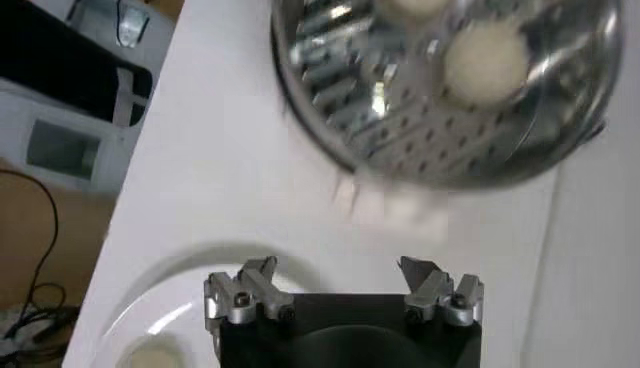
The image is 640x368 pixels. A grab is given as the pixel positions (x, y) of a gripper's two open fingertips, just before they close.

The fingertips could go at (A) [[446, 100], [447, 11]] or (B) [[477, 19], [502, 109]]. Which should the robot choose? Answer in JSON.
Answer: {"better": "B", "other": "slips"}

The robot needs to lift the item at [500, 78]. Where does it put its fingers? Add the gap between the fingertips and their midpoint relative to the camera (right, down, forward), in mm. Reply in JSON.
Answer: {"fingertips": [[478, 20], [485, 111]], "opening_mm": 88, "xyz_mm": [152, -115, 312]}

